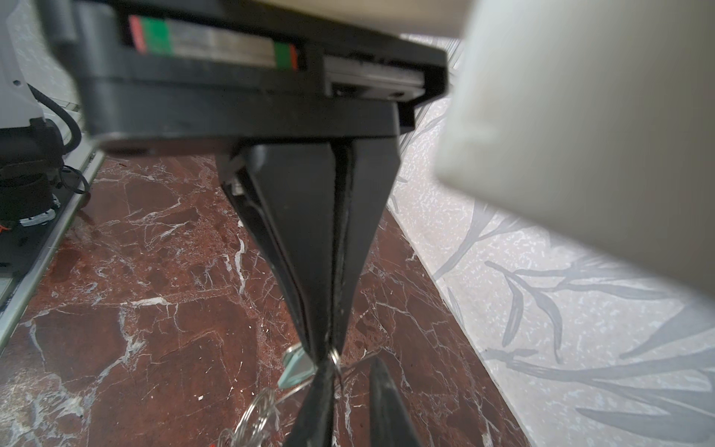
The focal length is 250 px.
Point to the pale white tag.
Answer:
[296,368]

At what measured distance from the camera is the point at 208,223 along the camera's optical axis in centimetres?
47.7

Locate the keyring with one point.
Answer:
[259,410]

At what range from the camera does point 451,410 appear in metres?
0.429

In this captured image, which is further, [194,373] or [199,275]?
[199,275]

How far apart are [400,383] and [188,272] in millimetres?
384

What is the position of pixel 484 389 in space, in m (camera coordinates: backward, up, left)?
(-0.493, -0.300, -0.267)

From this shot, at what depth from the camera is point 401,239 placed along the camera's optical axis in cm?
74.3

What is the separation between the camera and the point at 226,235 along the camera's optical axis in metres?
0.477

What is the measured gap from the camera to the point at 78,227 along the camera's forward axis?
370 millimetres

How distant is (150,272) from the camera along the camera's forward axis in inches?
14.63

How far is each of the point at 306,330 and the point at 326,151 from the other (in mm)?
61

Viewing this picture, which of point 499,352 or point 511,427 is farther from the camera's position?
point 499,352

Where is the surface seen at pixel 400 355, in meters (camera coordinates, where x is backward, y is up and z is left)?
(-0.462, -0.223, -0.096)

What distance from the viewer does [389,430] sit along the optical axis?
0.062m

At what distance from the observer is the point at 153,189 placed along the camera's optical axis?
47.5 cm

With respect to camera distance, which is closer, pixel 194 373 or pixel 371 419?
pixel 371 419

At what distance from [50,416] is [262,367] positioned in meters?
0.200

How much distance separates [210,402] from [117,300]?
0.177 meters
